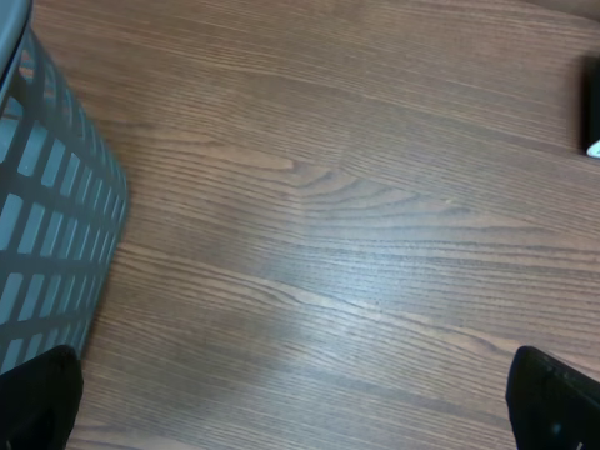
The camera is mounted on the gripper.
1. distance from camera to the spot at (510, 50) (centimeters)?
45.1 centimeters
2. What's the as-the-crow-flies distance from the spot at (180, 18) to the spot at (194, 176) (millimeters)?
176 millimeters
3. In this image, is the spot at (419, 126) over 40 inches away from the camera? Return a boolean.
False
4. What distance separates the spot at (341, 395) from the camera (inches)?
15.0 inches
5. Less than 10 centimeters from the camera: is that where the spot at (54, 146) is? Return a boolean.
False
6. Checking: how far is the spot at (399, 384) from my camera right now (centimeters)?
38.6 centimeters
